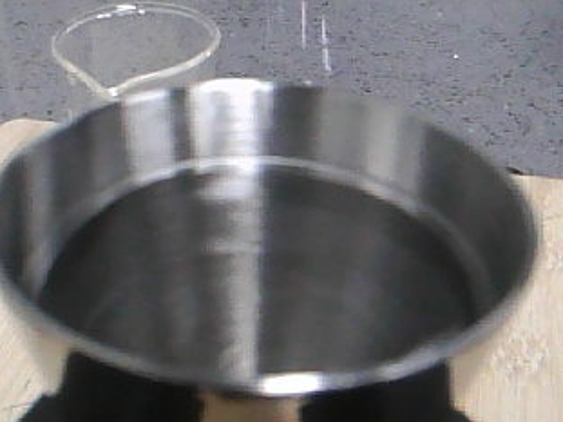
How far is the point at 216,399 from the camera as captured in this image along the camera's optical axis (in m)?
0.06

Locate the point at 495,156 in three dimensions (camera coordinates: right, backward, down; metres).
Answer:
(0.083, -0.351, -0.021)

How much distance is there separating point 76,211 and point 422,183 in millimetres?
37

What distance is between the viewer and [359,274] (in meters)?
0.10

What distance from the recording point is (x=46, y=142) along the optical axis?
9.1 centimetres

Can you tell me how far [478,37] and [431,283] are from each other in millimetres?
365

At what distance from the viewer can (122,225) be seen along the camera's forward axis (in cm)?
10.0

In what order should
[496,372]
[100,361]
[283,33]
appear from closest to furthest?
[100,361] < [496,372] < [283,33]

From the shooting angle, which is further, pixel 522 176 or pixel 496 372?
pixel 522 176

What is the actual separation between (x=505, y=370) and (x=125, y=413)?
0.610 ft

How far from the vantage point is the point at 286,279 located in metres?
0.10

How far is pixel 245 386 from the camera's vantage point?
60 mm

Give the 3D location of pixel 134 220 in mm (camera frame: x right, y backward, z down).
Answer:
(-17, -100, 1)

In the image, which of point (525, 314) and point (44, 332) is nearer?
point (44, 332)

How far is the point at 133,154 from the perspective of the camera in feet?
0.33

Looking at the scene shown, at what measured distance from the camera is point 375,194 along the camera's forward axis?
3.83 inches

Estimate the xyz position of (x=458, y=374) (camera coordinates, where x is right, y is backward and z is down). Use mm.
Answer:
(14, -71, 12)

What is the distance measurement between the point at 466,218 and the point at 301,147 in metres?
0.02

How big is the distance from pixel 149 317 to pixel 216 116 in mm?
24

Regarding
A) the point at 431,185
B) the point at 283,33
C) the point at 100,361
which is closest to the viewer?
the point at 100,361

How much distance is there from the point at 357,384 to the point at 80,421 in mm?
24

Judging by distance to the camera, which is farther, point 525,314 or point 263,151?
point 525,314

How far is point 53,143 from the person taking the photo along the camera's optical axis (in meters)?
0.09
